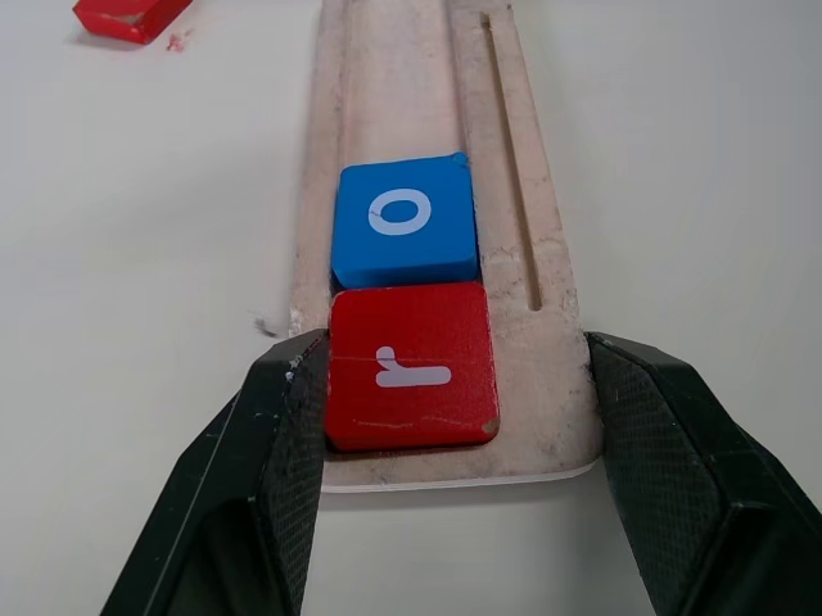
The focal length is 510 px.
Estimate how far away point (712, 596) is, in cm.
6.5
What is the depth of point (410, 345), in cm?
9.9
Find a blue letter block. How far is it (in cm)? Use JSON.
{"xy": [403, 225], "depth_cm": 11.4}
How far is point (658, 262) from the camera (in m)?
0.100
